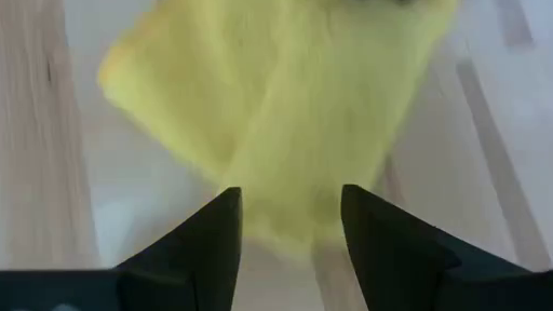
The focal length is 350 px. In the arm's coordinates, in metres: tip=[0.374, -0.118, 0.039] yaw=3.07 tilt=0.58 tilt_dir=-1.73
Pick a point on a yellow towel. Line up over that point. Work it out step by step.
Yellow towel: at (311, 86)
Going straight down, the gripper lands at: (277, 206)
Offset right in the picture ≈ 0.015 m
Offset up in the picture ≈ 0.051 m
Picture right, in the arm's axes = (cos(yaw), sin(yaw)) = (cos(3.07), sin(3.07)) = (-0.997, 0.072)
Picture up, in the arm's axes = (-sin(yaw), cos(yaw)) = (-0.072, -0.997)
Move = offset right × picture right + offset up × picture up = 0.015 × (-0.997, 0.072) + 0.051 × (-0.072, -0.997) = (-0.019, -0.050) m
Goal = tip + move = (0.374, -0.118) + (-0.019, -0.050) = (0.355, -0.168) m
Length of the move = √((-0.019)² + (-0.050)²) = 0.053 m
Lined up before the move (within 0.02 m)? 0.053 ≥ 0.02, so no
